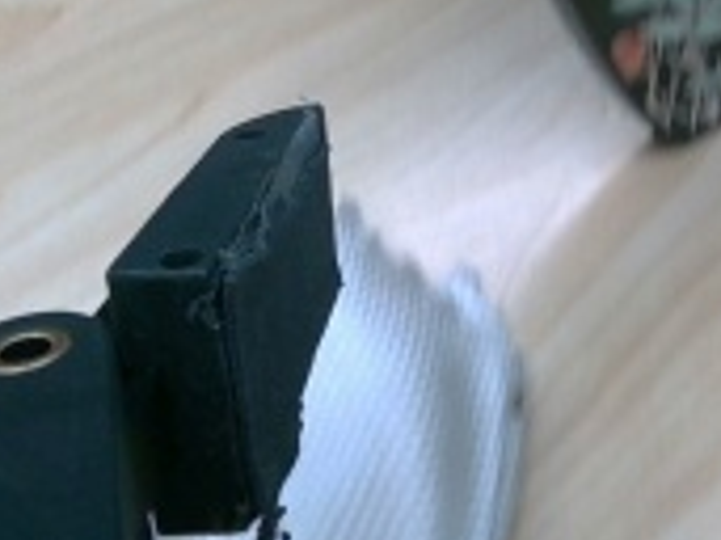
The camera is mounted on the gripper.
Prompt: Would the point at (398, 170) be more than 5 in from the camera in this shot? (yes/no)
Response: Yes.

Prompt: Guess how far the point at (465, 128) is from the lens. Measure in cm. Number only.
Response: 27

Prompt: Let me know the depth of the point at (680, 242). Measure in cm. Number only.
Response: 24

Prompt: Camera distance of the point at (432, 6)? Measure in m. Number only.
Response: 0.30

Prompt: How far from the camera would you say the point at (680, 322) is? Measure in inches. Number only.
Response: 9

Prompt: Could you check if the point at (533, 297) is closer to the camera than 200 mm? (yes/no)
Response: No.

